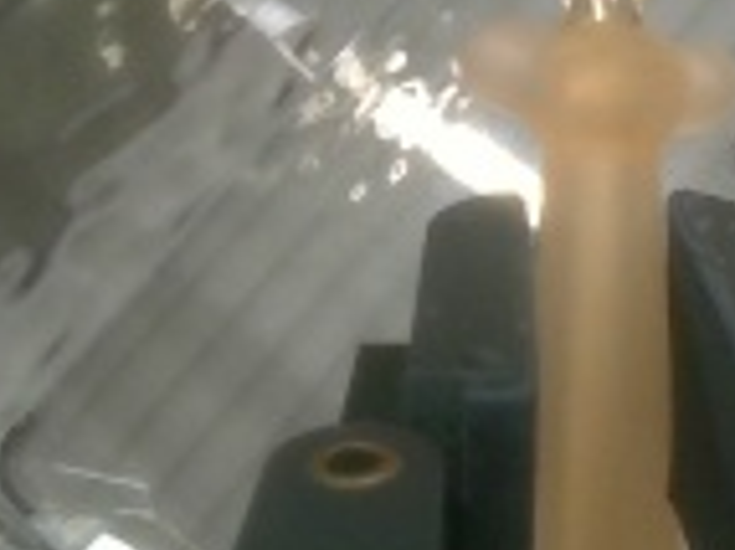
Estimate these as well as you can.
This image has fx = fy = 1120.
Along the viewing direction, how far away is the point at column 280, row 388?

It's about 20.0 centimeters away.

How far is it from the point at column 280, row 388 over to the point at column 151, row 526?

approx 3.1 centimeters

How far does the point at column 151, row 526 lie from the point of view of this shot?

Roughly 19.8 centimeters.

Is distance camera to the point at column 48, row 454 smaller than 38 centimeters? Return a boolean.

true

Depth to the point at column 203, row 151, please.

I'd estimate 21.0 centimeters.

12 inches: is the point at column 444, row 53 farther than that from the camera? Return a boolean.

false

